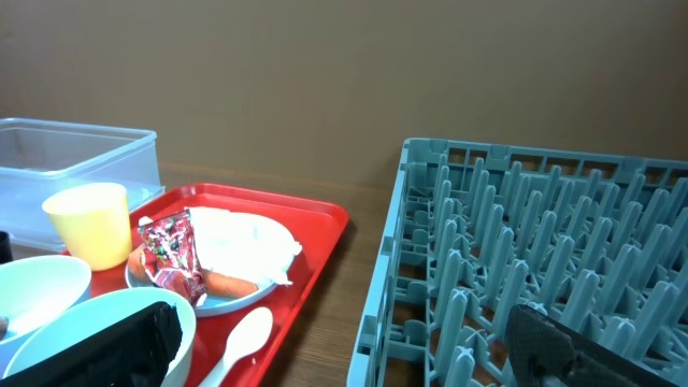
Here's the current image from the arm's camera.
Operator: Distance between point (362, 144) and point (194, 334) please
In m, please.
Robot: 0.426 meters
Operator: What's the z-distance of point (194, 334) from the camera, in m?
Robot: 0.266 meters
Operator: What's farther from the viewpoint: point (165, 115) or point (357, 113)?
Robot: point (165, 115)
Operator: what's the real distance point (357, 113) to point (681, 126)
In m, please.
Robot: 0.467 meters
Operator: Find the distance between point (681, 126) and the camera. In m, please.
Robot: 0.491 meters
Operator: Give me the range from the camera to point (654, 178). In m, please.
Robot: 0.513 meters
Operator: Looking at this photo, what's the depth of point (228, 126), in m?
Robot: 0.662 meters
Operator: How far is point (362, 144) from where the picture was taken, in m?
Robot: 0.614 meters
